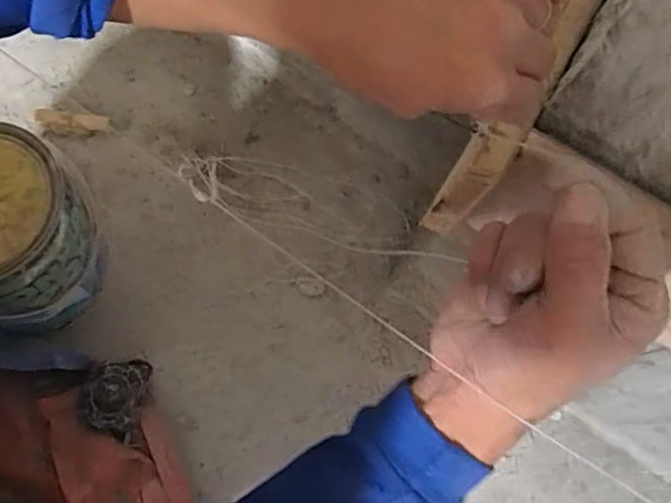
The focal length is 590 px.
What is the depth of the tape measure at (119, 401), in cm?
63.6
